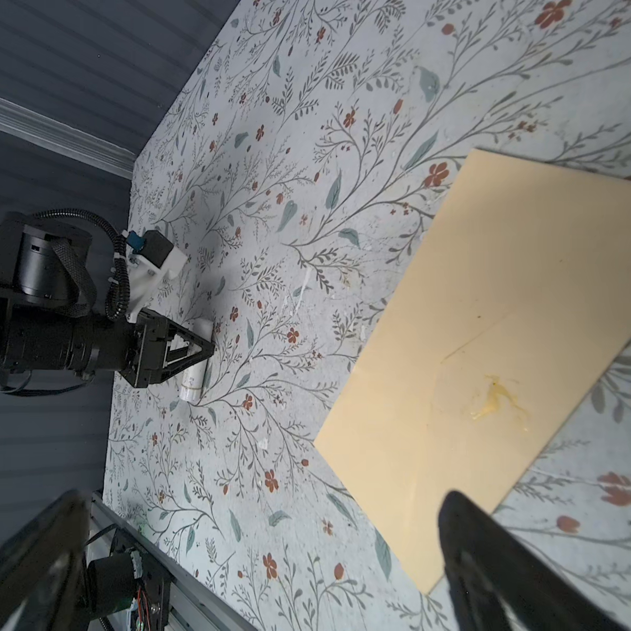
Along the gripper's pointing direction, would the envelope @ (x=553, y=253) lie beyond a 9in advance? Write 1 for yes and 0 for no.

0

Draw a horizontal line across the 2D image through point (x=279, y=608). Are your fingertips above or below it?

above

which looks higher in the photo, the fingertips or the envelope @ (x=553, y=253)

the envelope @ (x=553, y=253)

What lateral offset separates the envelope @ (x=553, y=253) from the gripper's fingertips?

146mm right

